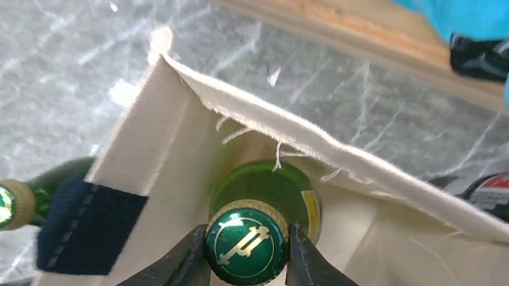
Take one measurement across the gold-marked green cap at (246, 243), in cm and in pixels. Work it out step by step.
Physical span ≈ 2.6 cm
Edges: (205, 243), (287, 243)
Span in pixels = 287 - 205 = 82 px
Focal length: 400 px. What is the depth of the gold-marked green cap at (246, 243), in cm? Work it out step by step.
Distance = focal length * physical span / span in pixels = 400 * 2.6 / 82 = 12.7 cm
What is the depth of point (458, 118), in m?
0.379
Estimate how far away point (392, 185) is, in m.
0.144
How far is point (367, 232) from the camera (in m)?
0.369
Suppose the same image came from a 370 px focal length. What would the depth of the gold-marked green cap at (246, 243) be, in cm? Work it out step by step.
Distance = focal length * physical span / span in pixels = 370 * 2.6 / 82 = 11.7 cm
